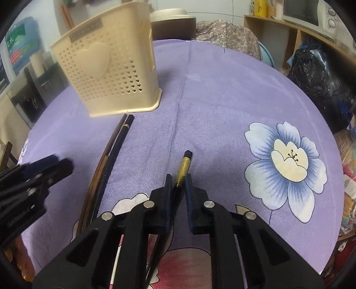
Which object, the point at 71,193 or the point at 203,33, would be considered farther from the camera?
the point at 203,33

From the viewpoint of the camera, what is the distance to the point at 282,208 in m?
0.096

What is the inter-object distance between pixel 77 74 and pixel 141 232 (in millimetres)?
205

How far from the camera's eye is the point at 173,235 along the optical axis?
0.322ft

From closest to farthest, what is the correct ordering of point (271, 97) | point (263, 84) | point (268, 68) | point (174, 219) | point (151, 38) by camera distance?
point (174, 219) → point (151, 38) → point (271, 97) → point (263, 84) → point (268, 68)

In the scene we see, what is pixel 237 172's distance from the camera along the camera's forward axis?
12.7 centimetres

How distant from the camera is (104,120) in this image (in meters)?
0.197

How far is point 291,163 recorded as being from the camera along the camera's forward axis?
0.122m

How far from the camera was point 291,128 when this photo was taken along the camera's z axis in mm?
151

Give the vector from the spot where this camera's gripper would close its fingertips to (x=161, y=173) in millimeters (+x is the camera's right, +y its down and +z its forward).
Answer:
(-17, -6, 6)

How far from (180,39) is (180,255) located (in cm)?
76.1

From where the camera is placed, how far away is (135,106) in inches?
7.61

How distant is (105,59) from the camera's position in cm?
12.4

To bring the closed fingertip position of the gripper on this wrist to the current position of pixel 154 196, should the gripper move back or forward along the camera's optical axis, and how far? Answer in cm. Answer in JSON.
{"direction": "back", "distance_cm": 4.0}

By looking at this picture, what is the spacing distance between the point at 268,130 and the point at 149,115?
0.165 meters

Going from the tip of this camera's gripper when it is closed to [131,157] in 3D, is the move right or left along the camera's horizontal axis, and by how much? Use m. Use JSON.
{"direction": "left", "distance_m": 0.054}

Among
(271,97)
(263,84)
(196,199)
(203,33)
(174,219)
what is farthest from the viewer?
(203,33)

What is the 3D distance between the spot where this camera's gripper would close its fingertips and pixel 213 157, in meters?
0.043

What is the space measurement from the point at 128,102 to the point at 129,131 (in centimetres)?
4.6

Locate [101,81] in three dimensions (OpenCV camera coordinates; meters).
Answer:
(-0.105, -0.085, 0.152)

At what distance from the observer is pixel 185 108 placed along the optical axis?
18.9cm

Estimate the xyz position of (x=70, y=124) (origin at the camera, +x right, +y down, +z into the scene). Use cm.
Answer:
(-21.0, -3.7, 20.5)

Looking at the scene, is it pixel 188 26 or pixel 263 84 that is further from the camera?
pixel 188 26

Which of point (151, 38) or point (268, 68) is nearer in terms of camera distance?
point (151, 38)

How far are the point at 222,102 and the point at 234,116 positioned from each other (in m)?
0.031

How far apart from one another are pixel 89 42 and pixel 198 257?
0.246m

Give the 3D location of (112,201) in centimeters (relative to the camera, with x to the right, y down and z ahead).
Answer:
(-6.8, 6.0, 12.0)
